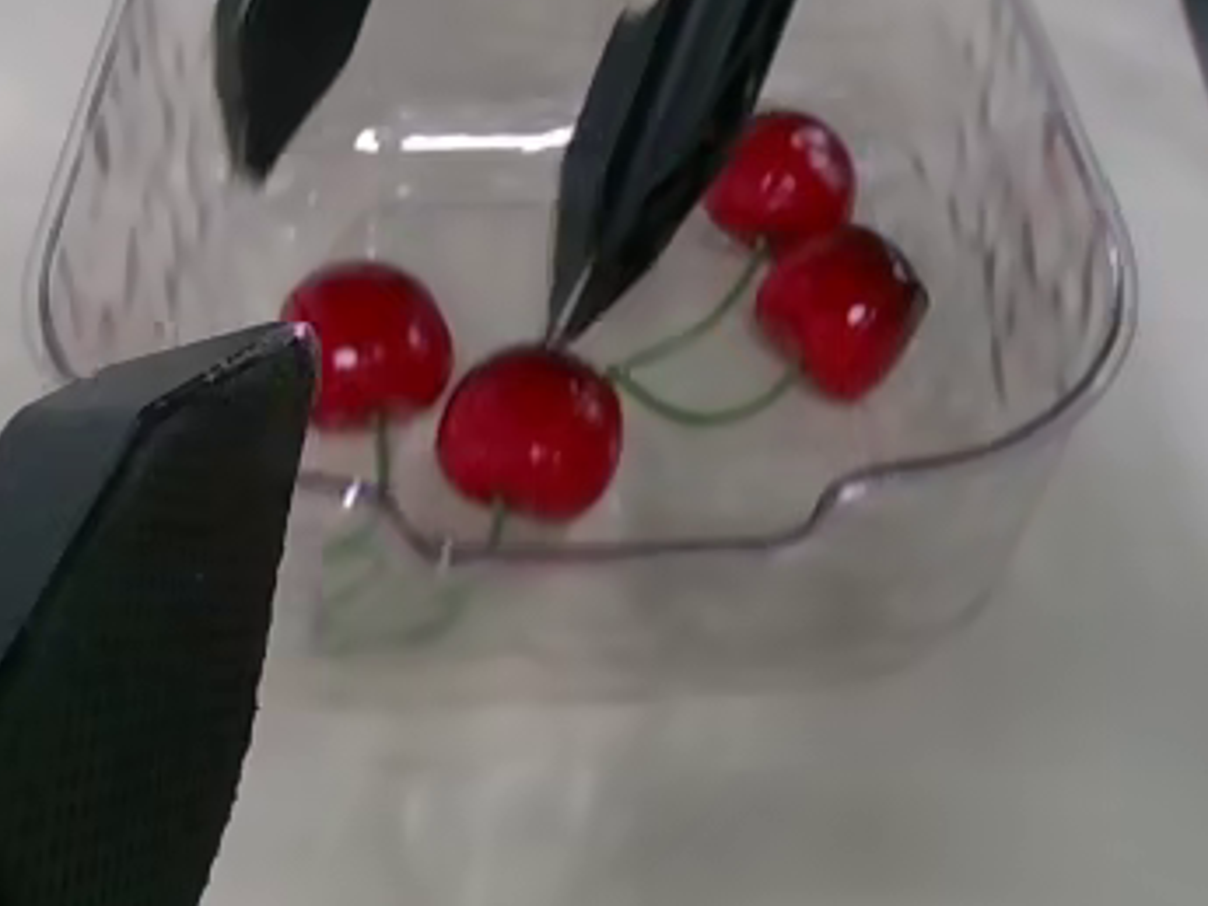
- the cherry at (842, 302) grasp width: 2.9 centimetres
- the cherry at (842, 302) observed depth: 25.3 centimetres
